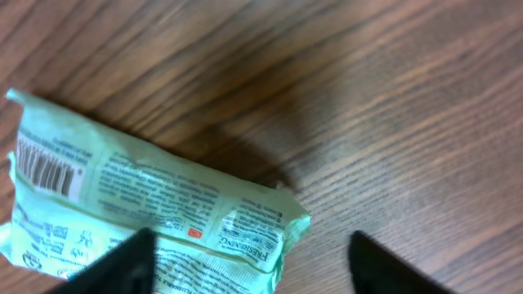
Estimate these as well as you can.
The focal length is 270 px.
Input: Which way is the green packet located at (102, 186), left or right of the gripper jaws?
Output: Confirmed: left.
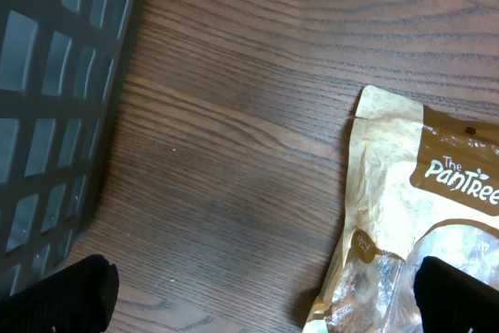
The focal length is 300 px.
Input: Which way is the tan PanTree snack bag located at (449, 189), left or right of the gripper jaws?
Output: Confirmed: right.
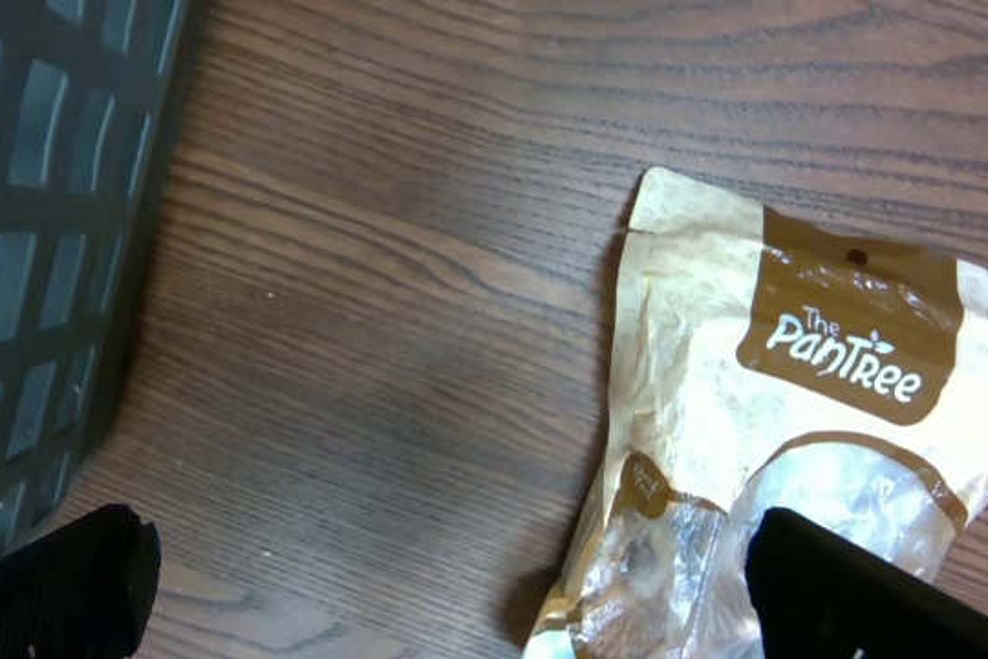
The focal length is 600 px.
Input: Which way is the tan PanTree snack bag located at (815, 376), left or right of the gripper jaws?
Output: Confirmed: right.
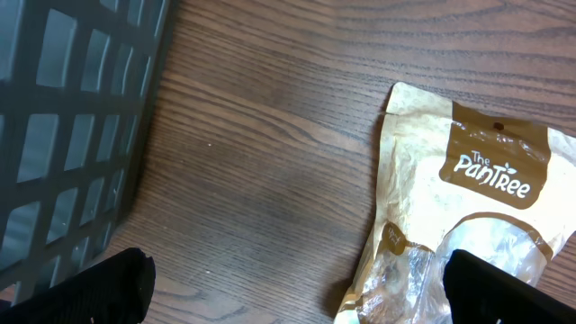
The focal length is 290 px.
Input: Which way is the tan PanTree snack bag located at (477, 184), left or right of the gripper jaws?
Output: Confirmed: right.
